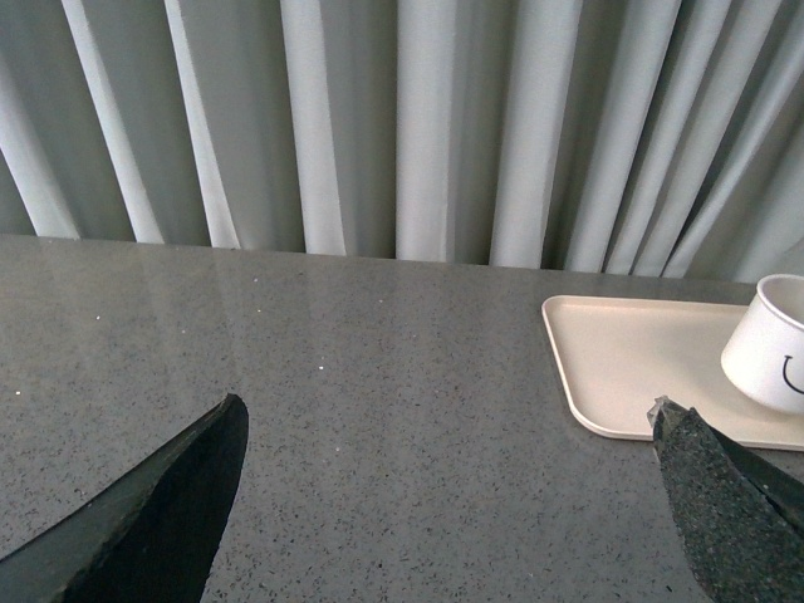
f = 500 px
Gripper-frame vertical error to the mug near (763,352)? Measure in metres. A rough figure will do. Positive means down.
0.16
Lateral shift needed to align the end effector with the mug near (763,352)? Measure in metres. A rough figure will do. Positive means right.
0.28
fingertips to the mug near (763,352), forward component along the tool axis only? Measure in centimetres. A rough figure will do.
25
